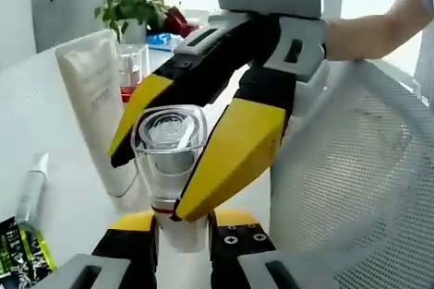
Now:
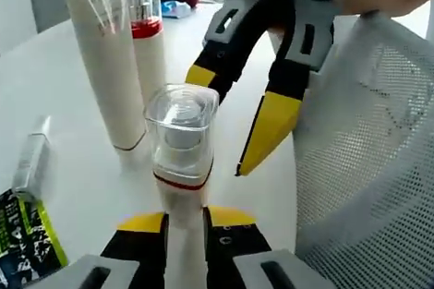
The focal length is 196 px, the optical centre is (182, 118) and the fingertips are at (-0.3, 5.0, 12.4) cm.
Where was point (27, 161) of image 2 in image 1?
[27, 196]
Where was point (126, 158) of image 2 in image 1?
[119, 203]
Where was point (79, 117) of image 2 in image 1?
[75, 157]
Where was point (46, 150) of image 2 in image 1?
[45, 187]
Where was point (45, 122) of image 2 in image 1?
[43, 159]
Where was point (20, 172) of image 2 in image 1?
[21, 206]
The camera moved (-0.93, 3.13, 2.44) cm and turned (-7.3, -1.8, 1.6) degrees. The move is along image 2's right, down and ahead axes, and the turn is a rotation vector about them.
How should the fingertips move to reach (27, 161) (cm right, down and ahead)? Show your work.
Same point in image 1: (27, 196)
Lens distortion: too large to triangulate
Estimated depth: about 16.2 cm
Right of the camera: about -17.1 cm
Down from the camera: about 4.7 cm
From the fingertips = (right, down, depth) - fingertips = (-17.1, 4.7, 16.2) - (-0.3, 5.0, 12.4) = (-16.8, -0.3, 3.8) cm
Is that point where the fingertips would close? no
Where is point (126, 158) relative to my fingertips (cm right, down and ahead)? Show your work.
Same point in image 1: (119, 203)
Lens distortion: too large to triangulate
Estimated depth: about 18.4 cm
Right of the camera: about -5.4 cm
Down from the camera: about 3.9 cm
From the fingertips = (right, down, depth) - fingertips = (-5.4, 3.9, 18.4) - (-0.3, 5.0, 12.4) = (-5.1, -1.1, 6.0) cm
Is that point where the fingertips would close? no
